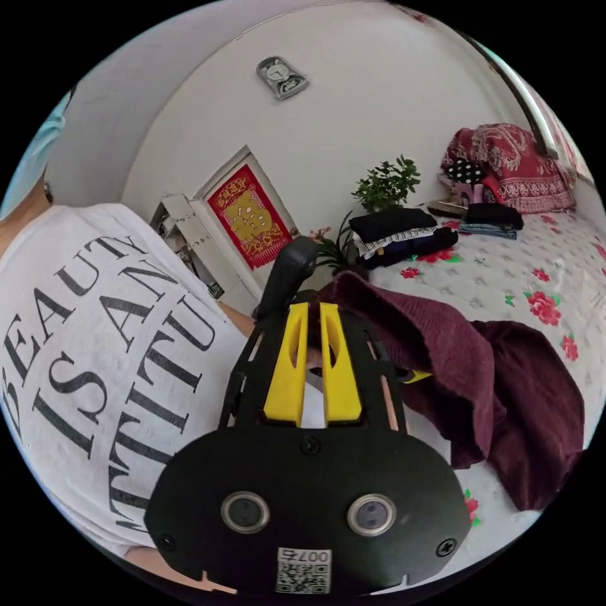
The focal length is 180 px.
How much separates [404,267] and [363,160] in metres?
1.044

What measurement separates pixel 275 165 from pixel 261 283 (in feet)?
4.718

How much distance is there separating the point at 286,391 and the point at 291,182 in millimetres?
1663

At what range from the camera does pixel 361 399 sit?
0.204ft

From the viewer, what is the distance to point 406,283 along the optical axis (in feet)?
1.976

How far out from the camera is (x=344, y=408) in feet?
0.195

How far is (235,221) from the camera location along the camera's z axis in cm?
185.1

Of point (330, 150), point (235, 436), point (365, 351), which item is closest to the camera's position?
point (235, 436)

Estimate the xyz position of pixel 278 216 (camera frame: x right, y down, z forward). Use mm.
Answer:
(-248, -956, 1683)

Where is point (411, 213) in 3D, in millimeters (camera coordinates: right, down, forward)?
(464, -403, 605)

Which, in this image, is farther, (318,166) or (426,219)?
(318,166)

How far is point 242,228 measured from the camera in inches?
74.36

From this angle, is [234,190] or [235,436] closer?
[235,436]

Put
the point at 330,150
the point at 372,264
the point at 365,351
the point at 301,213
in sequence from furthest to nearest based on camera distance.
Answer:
the point at 301,213
the point at 330,150
the point at 372,264
the point at 365,351

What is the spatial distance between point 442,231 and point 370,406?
0.908 metres

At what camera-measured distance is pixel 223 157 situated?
1.262 metres

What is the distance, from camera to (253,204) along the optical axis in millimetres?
1672

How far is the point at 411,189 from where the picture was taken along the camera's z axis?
73.6cm

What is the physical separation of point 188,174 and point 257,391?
93.09 inches

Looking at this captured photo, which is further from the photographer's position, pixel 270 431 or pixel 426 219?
pixel 426 219

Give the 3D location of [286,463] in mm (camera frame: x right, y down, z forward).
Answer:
(-5, 45, 40)

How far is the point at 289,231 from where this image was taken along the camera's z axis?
1759 millimetres

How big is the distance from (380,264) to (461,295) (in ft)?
1.300
